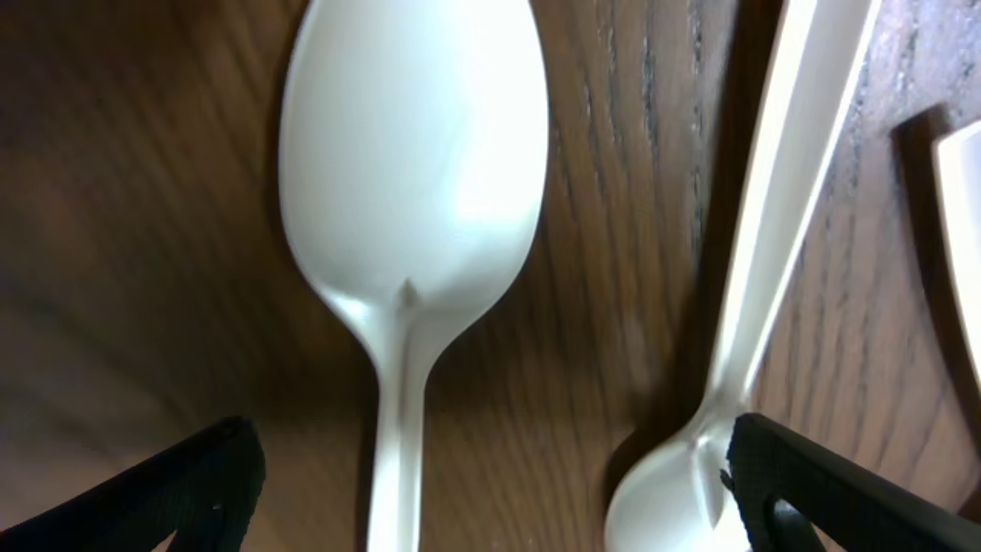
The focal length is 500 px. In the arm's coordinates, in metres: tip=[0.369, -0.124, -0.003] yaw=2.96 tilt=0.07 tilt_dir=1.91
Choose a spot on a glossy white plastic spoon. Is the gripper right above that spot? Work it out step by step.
Glossy white plastic spoon: at (958, 201)
Going straight down, the gripper lands at: (484, 426)
Offset right in the image ≈ 0.075 m
Offset up in the image ≈ 0.048 m
Image right, in the arm's axes = (cos(yaw), sin(yaw)) = (cos(2.96), sin(2.96)) = (-0.984, 0.181)
Image up, in the arm's axes = (-sin(yaw), cos(yaw)) = (-0.181, -0.984)
Move = offset right × image right + offset up × image up = 0.075 × (-0.984, 0.181) + 0.048 × (-0.181, -0.984) = (-0.082, -0.034) m
New position = tip + move = (0.369, -0.124) + (-0.082, -0.034) = (0.287, -0.158) m
Distance to move = √((-0.082)² + (-0.034)²) = 0.089 m
Lined up (within 0.02 m)? 0.089 ≥ 0.02, so no
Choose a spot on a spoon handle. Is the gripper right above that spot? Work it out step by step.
Spoon handle: at (825, 25)
Going straight down, the gripper lands at: (484, 426)
Offset right in the image ≈ 0.045 m
Offset up in the image ≈ 0.073 m
Image right, in the arm's axes = (cos(yaw), sin(yaw)) = (cos(2.96), sin(2.96)) = (-0.984, 0.181)
Image up, in the arm's axes = (-sin(yaw), cos(yaw)) = (-0.181, -0.984)
Move = offset right × image right + offset up × image up = 0.045 × (-0.984, 0.181) + 0.073 × (-0.181, -0.984) = (-0.057, -0.064) m
New position = tip + move = (0.369, -0.124) + (-0.057, -0.064) = (0.312, -0.188) m
Distance to move = √((-0.057)² + (-0.064)²) = 0.086 m
Lined up (within 0.02 m)? 0.086 ≥ 0.02, so no
